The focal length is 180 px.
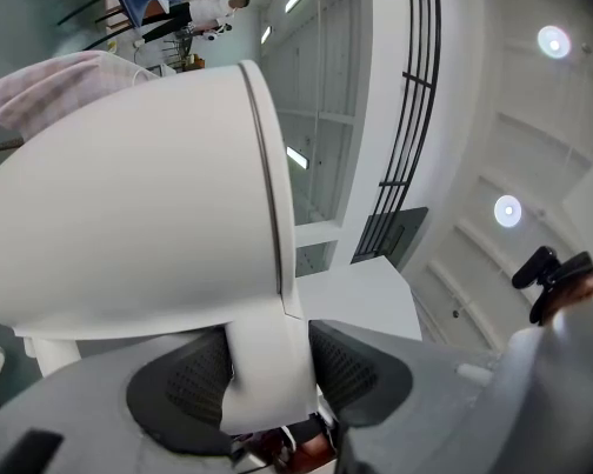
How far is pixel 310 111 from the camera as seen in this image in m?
3.028

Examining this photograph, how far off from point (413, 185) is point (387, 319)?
2487 millimetres

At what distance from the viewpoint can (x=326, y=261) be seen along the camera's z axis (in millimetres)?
3341

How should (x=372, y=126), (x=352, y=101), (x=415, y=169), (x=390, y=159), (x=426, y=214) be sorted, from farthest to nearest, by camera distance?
(x=426, y=214), (x=415, y=169), (x=390, y=159), (x=352, y=101), (x=372, y=126)

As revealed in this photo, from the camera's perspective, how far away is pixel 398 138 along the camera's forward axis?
2202 millimetres

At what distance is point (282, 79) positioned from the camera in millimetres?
3750

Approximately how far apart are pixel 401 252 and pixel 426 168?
7.698 feet

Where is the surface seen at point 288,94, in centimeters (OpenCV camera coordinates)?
(-9.2, -356.8, 376.9)

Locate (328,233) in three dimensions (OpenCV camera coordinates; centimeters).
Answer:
(48.5, -5.3, 266.0)

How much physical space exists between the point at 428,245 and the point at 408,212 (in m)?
1.484

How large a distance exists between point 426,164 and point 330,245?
240.7cm

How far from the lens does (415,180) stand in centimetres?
305.7

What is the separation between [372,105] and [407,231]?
330.3cm

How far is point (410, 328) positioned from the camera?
2615mm

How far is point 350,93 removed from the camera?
81.78 inches

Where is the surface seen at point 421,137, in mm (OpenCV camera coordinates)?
(1950, -1505, 2278)

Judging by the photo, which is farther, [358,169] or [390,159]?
[390,159]

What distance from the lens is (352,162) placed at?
2.134 meters

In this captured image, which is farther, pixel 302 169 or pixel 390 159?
pixel 302 169

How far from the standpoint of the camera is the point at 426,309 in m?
5.137

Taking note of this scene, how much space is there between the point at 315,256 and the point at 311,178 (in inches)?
68.36

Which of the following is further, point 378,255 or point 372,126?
point 378,255

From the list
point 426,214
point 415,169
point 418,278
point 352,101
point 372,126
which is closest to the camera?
point 372,126
